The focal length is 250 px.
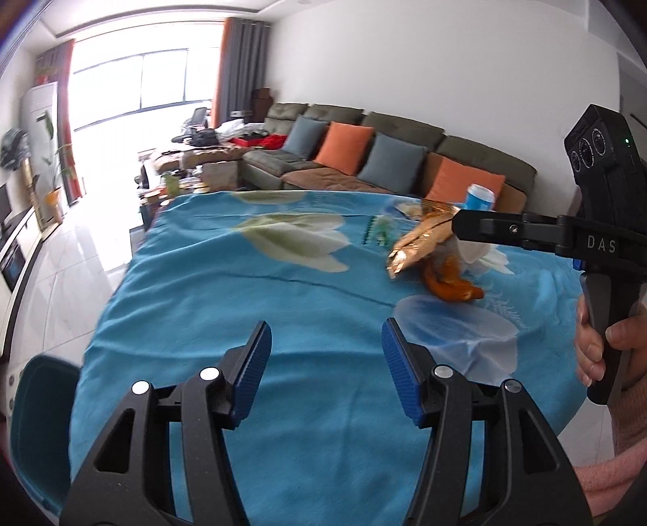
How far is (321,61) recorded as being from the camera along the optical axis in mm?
2117

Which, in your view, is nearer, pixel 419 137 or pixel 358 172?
pixel 419 137

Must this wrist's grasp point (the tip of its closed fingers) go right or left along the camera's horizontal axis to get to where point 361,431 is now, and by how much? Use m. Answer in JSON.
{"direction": "right", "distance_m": 0.022}

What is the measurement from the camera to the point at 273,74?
9.073 ft

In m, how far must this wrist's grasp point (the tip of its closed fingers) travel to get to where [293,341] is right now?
0.055

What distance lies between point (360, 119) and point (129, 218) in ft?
7.411

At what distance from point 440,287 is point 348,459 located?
19.0 cm

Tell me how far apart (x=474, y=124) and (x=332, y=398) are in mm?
1908

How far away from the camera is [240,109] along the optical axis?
295.9cm

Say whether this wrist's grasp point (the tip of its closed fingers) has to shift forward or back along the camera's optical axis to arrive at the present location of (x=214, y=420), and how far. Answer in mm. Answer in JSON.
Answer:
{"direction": "back", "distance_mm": 73}

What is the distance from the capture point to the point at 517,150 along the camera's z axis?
117.2 cm

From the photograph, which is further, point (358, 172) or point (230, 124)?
point (230, 124)

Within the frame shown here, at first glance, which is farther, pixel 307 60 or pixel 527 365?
pixel 307 60

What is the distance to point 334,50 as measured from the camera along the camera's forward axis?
194.2 centimetres

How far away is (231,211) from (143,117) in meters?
4.751

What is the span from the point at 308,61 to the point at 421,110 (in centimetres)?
164.3

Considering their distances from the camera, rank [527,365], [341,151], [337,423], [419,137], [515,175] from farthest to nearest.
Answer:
[341,151] > [419,137] > [515,175] > [527,365] > [337,423]

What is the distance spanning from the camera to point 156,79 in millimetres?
2736

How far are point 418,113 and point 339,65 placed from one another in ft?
3.563

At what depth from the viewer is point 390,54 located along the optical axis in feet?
5.102

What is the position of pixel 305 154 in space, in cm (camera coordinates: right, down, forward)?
(-17.9, -93.0, 203.5)

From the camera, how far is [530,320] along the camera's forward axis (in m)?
0.218

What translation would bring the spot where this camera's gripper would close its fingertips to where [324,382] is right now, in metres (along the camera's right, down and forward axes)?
(-0.001, 0.046, 0.020)

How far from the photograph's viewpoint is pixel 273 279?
233 millimetres

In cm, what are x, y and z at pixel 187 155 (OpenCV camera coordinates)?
(-94.6, -72.4, 140.6)

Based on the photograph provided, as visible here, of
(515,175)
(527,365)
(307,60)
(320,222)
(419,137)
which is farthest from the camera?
(307,60)

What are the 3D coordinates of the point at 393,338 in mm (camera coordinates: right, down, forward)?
(29, 33, 100)
